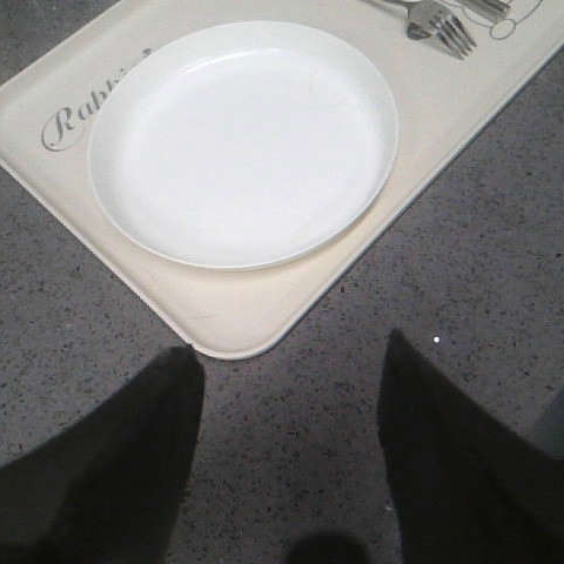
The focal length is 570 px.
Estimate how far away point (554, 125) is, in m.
0.346
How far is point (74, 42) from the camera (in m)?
0.411
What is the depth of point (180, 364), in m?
0.105
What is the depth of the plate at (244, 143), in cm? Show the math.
True size ≈ 18.4 cm
Opposite edges: (89, 145), (396, 145)
Size in pixels = 396 - 89 = 307 px
Distance = focal length · true size / size in pixels = 570 · 18.4 / 307 = 34.2 cm
